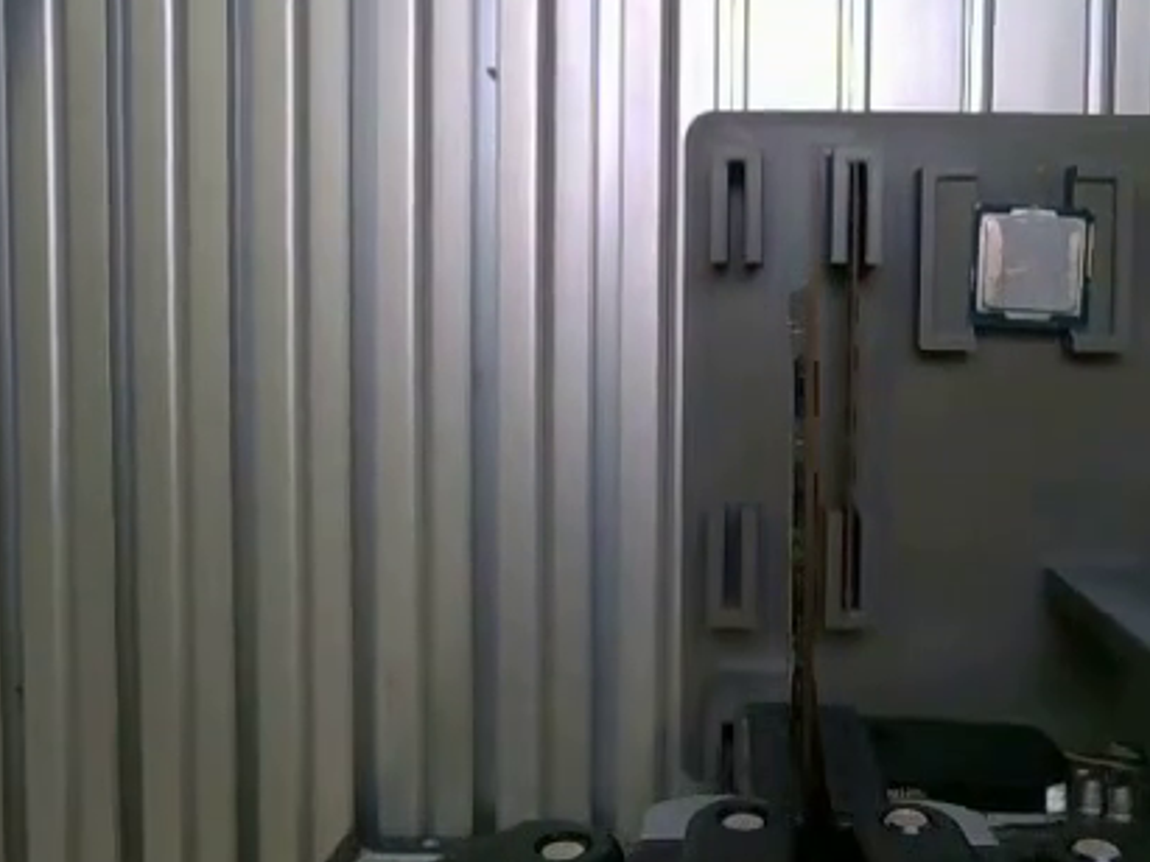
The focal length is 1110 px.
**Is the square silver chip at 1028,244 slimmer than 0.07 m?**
Yep.

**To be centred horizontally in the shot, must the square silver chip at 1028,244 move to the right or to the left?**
Left.

